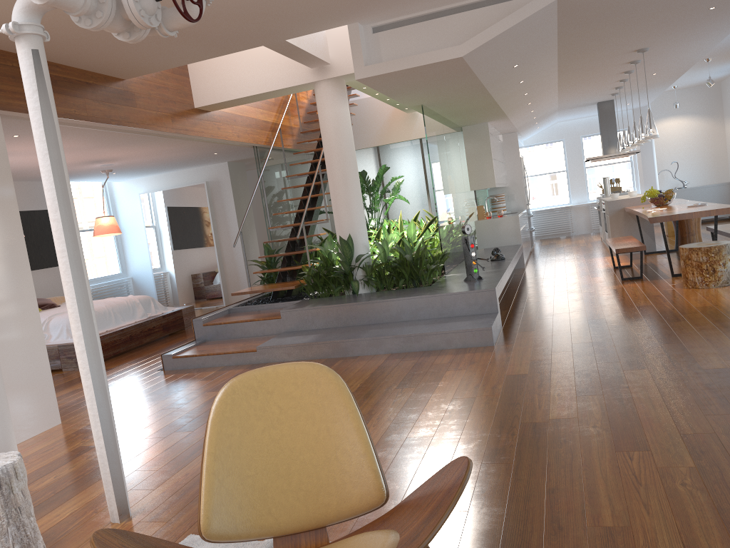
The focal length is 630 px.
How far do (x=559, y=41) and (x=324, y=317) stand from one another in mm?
3446

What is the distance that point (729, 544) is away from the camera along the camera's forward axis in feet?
6.51

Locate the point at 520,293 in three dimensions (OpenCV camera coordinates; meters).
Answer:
(1.81, 0.23, 7.35)

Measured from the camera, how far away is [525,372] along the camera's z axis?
4174mm

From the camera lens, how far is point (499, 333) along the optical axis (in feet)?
17.8

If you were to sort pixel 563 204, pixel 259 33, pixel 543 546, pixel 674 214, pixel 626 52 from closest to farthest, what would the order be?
pixel 543 546 < pixel 259 33 < pixel 674 214 < pixel 626 52 < pixel 563 204

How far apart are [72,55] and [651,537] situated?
4923 millimetres

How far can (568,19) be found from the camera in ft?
17.3

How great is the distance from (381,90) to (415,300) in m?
1.94

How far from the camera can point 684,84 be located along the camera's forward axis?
1207 centimetres

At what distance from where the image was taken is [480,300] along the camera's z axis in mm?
5606

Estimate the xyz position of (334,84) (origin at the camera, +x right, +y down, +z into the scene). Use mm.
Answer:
(-307, -1918, 6407)

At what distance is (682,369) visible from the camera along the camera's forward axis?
375 cm

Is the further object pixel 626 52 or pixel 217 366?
pixel 626 52

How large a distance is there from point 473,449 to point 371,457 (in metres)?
1.26

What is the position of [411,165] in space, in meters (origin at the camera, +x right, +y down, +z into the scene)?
(0.79, -1.82, 10.66)

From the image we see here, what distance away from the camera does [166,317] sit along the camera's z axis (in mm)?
8084

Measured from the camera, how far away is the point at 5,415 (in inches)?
116

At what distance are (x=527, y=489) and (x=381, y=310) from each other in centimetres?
342

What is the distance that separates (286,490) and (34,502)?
1.97 meters

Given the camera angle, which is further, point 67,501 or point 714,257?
point 714,257

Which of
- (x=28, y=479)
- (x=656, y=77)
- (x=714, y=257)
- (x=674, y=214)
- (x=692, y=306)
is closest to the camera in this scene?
(x=28, y=479)

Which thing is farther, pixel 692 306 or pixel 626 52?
pixel 626 52
